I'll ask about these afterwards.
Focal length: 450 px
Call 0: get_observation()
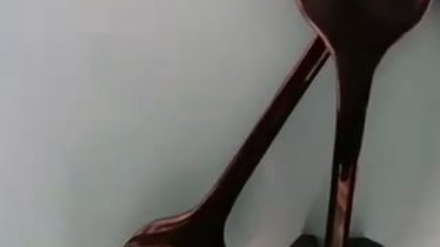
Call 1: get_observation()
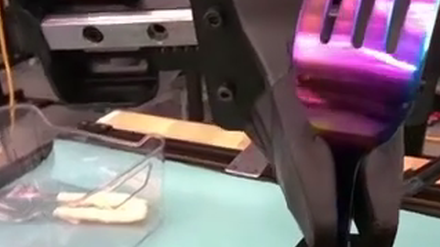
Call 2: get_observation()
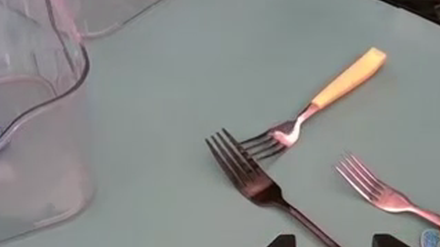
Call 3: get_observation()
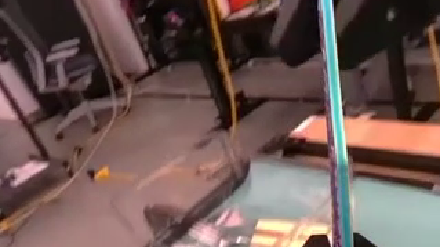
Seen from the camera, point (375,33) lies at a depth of 5 inches.
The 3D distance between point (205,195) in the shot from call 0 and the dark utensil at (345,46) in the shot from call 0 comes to 2 inches.
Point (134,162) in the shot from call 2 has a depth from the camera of 13 inches.
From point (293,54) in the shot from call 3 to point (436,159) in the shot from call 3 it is 18 inches.
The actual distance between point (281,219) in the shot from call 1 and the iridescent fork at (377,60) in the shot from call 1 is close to 19 inches.
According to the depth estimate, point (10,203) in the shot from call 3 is 126 inches from the camera.
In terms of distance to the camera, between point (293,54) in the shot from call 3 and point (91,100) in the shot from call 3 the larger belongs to point (91,100) in the shot from call 3.
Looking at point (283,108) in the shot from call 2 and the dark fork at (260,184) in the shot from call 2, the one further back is point (283,108) in the shot from call 2.
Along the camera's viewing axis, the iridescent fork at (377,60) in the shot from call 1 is 3 inches out.
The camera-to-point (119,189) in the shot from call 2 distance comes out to 13 inches.
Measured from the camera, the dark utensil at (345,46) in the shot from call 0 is 3 inches away.
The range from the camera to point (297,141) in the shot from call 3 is 27 inches.
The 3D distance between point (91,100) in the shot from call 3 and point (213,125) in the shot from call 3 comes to 66 inches.
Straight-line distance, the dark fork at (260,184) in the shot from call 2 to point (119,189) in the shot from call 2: 4 inches.
